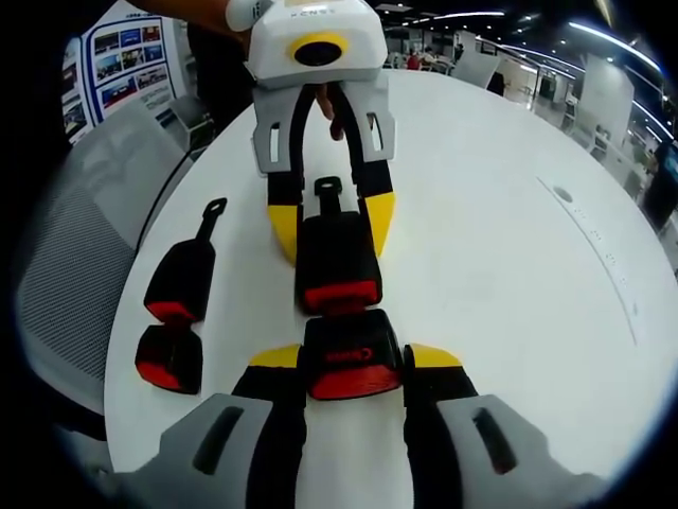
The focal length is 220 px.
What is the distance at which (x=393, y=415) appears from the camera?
0.323ft

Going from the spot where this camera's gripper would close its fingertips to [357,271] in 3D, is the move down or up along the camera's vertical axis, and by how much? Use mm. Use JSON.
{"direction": "up", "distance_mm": 49}

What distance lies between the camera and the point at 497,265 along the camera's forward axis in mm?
156

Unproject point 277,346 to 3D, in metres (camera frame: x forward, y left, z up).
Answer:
(0.130, 0.045, -0.062)

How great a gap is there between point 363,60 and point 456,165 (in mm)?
215

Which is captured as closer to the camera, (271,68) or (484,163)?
(271,68)

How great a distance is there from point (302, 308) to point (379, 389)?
0.246 feet

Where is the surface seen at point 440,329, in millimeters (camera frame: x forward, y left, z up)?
(130, -61, -52)

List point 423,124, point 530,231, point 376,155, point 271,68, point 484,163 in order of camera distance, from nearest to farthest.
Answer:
point 271,68, point 376,155, point 530,231, point 484,163, point 423,124

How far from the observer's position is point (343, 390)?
95 millimetres

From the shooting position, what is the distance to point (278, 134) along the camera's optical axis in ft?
0.420

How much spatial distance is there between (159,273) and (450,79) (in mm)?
1605

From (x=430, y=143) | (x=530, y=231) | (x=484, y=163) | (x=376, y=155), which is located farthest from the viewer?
(x=430, y=143)

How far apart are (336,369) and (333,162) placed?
0.242 metres

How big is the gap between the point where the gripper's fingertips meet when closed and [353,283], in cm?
4.2

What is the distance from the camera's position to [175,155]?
1.003 feet

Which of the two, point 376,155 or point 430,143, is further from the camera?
point 430,143

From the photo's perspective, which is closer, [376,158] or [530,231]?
[376,158]

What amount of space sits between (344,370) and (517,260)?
0.559ft

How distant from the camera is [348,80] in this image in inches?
4.38

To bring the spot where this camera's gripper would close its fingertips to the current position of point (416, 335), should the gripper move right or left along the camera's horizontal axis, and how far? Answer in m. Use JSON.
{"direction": "right", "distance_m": 0.040}

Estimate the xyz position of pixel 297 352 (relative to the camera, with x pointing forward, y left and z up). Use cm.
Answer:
(9.7, 2.3, -4.9)

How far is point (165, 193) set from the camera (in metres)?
0.276

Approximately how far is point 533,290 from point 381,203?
147 millimetres

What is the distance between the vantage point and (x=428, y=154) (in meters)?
0.278

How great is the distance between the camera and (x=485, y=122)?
0.408m

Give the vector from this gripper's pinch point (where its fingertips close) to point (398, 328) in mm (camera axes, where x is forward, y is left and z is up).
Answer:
(8, -29, 12)
